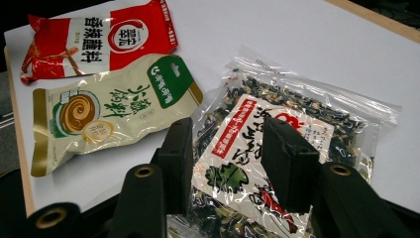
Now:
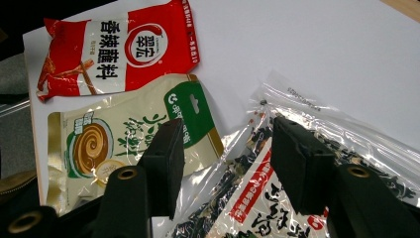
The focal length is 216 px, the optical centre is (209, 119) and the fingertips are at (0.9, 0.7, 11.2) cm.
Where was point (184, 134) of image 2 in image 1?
[166, 96]
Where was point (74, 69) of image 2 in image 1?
[59, 54]
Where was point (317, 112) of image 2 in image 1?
[282, 76]
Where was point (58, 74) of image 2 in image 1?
[43, 58]
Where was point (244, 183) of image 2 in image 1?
[223, 127]
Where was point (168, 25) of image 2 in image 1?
[148, 20]
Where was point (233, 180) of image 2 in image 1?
[213, 127]
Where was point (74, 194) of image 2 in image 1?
[61, 150]
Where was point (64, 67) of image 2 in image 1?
[50, 53]
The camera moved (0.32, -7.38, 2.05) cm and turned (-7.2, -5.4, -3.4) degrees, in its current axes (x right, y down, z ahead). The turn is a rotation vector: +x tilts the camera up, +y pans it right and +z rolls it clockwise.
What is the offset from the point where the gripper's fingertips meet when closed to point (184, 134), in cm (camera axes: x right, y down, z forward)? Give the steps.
Same point in image 1: (166, 96)
Lens distortion: small
Corrected for the turn = (166, 96) rotated by (7.2, 5.4, 3.4) degrees = (188, 67)
Parallax in y = 67 − 134 = -67 px
Pixels from centre = 67 − 119 = -52 px
Depth = (focal length × move down − pixels from centre × move ahead) / parallax = (216 × (-7.38) − (-52) × 2.05) / (-67) = (-1594.08 − (-106.6)) / (-67) = -1487.48 / (-67) = 22.2 cm
Right of the camera = (x − centre x) × depth / focal length = (184 − 209) × 22.2 / 216 = -2.6 cm
Down from the camera = (y − centre y) × depth / focal length = (134 − 119) × 22.2 / 216 = 1.5 cm
From the fingertips = (right, down, depth) − fingertips = (-2.6, 1.5, 22.2) − (0.9, 0.7, 11.2) = (-3.5, 0.8, 11.0) cm
Between the fingers? no
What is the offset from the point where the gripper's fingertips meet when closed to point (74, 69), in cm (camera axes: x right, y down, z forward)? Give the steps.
Same point in image 1: (59, 54)
Lens distortion: small
Corrected for the turn = (59, 54) rotated by (7.2, 5.4, 3.4) degrees = (86, 20)
Parallax in y = 20 − 69 = -49 px
Pixels from centre = 20 − 119 = -99 px
Depth = (focal length × move down − pixels from centre × move ahead) / parallax = (216 × (-7.38) − (-99) × 2.05) / (-49) = (-1594.08 − (-202.95)) / (-49) = -1391.13 / (-49) = 28.4 cm
Right of the camera ≈ -17.9 cm
Down from the camera ≈ -6.5 cm
From the fingertips = (right, down, depth) − fingertips = (-17.9, -6.5, 28.4) − (0.9, 0.7, 11.2) = (-18.8, -7.2, 17.2) cm
Between the fingers? no
